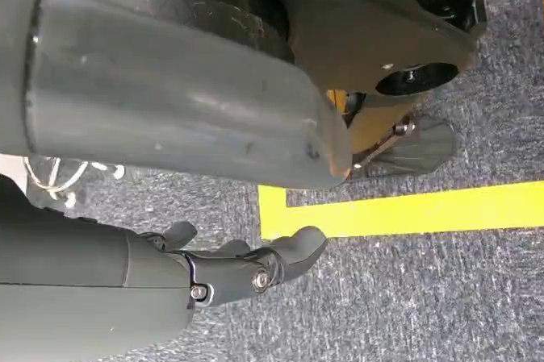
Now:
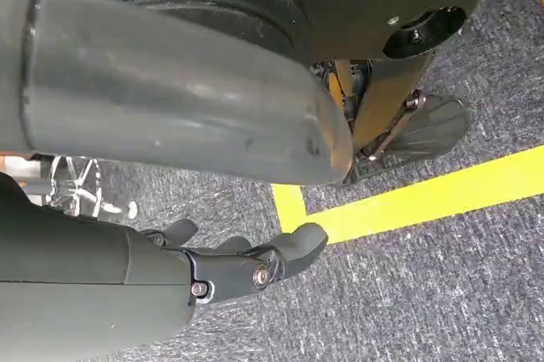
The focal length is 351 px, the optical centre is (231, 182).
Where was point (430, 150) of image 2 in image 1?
[413, 167]
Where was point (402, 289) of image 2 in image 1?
[361, 292]
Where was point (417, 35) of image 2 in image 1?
[412, 77]
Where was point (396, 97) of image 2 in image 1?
[387, 121]
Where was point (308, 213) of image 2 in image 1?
[288, 205]
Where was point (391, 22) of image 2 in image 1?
[385, 67]
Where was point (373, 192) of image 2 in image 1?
[352, 197]
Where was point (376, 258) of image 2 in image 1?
[343, 259]
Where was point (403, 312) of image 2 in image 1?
[358, 313]
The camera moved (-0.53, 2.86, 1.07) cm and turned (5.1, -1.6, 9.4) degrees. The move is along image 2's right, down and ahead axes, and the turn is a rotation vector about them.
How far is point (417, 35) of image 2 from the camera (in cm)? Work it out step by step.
Same point in image 1: (412, 77)
Lens distortion: small
Corrected for the turn = (412, 77) rotated by (-5.1, 1.6, -9.4) degrees = (403, 81)
Disparity in y = 81 - 35 = 46 px
Pixels from centre = 81 - 182 = -101 px
Depth = (focal length × move down - pixels from centre × move ahead) / disparity = (351 × 2.86 - (-101) × 1.07) / 46 = (1003.86 - (-108.07)) / 46 = 1111.93 / 46 = 24.2 cm
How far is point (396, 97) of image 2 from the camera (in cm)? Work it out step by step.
Same point in image 1: (387, 121)
Lens distortion: small
Corrected for the turn = (387, 121) rotated by (-5.1, 1.6, -9.4) degrees = (387, 127)
Disparity in y = 127 - 97 = 30 px
Pixels from centre = 127 - 182 = -55 px
Depth = (focal length × move down - pixels from centre × move ahead) / disparity = (351 × 2.86 - (-55) × 1.07) / 30 = (1003.86 - (-58.85)) / 30 = 1062.71 / 30 = 35.4 cm
